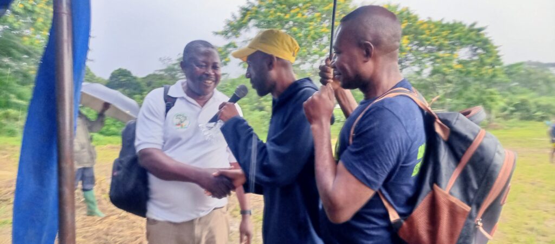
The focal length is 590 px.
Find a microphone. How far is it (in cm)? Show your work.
Position in the image: (233, 98)
Edge pixels: (210, 122), (246, 85)
Apparent span = sqrt((246 - 210)^2 + (122 - 85)^2) = 52 px
Physical span: about 19.4 cm
Depth = focal length * physical span / apparent span = 590 * 19.4 / 52 = 220.1 cm
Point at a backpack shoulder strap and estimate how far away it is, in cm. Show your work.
Position in the image: (420, 104)
Edge pixels: (390, 220), (413, 89)
Apparent span = sqrt((413 - 390)^2 + (220 - 89)^2) = 133 px
Physical span: about 37.8 cm
Depth = focal length * physical span / apparent span = 590 * 37.8 / 133 = 167.7 cm
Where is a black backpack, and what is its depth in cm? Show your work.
Position in the image: (132, 171)
Edge pixels: (123, 209), (164, 85)
Apparent span = sqrt((164 - 123)^2 + (209 - 85)^2) = 131 px
Physical span: about 50.0 cm
Depth = focal length * physical span / apparent span = 590 * 50.0 / 131 = 225.2 cm
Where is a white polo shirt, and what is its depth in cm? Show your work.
Position in the image: (181, 150)
Edge pixels: (178, 81), (184, 221)
Apparent span = sqrt((184 - 178)^2 + (221 - 81)^2) = 140 px
Physical span: about 52.7 cm
Depth = focal length * physical span / apparent span = 590 * 52.7 / 140 = 222.1 cm
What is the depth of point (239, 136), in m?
1.948
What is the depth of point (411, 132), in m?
1.625
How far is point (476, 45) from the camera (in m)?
2.877
